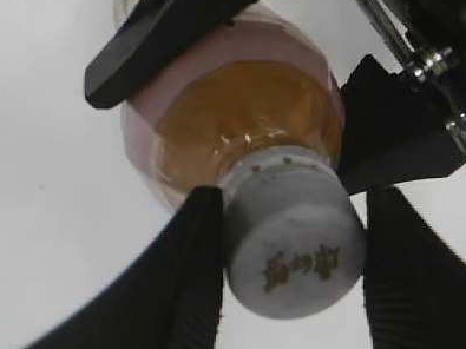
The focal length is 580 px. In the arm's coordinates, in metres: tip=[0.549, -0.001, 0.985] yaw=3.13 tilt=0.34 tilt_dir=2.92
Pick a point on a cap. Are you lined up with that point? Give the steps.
Cap: at (294, 252)
Where the gripper would land: (296, 235)
Error right in the image ≈ -0.004 m
Error up in the image ≈ 0.004 m
Image right, in the arm's axes = (cos(yaw), sin(yaw)) = (cos(3.13), sin(3.13)) = (-1.000, 0.012)
Image up, in the arm's axes = (-sin(yaw), cos(yaw)) = (-0.012, -1.000)
Move = error right · image right + error up · image up = -0.004 · (-1.000, 0.012) + 0.004 · (-0.012, -1.000) = (0.004, -0.004) m
Goal = tip + move = (0.549, -0.001) + (0.004, -0.004) = (0.553, -0.005) m
Distance to move = √(0.004² + (-0.004)²) = 0.006 m
Lined up (within 0.02 m)? 0.006 < 0.02, so yes
